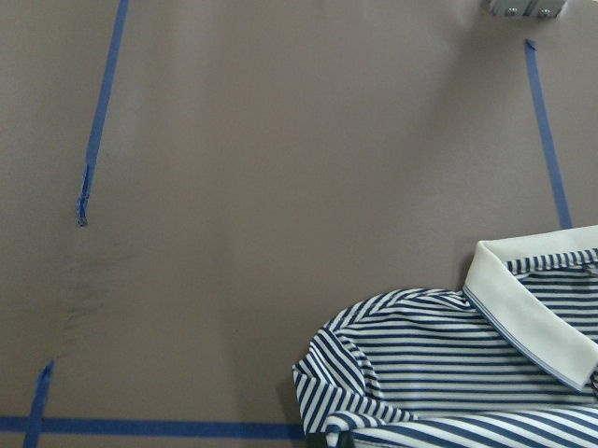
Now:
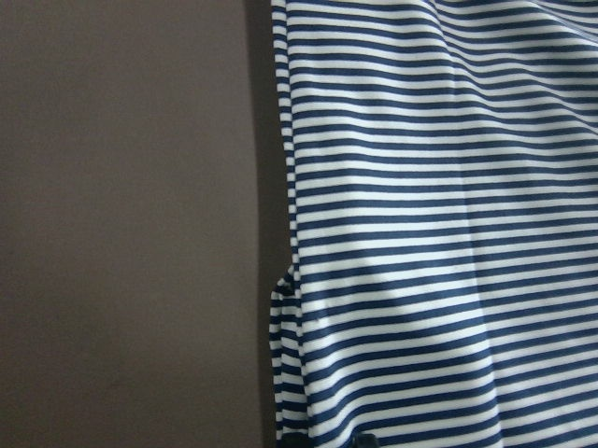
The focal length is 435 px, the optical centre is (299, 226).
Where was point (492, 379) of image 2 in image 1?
out of view
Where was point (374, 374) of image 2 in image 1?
out of view
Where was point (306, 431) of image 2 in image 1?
out of view
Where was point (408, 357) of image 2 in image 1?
out of view
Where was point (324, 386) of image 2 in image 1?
out of view
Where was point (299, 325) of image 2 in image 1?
out of view
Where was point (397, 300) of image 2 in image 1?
out of view
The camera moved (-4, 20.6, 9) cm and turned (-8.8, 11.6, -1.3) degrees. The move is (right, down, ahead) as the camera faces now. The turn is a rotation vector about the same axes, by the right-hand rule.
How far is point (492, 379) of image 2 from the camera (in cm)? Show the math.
Match in image 1: out of view, so can't triangulate
Depth by eye ≈ 19.4 cm
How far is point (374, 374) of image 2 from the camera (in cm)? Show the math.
Match in image 1: out of view, so can't triangulate
Depth by eye ≈ 18.6 cm
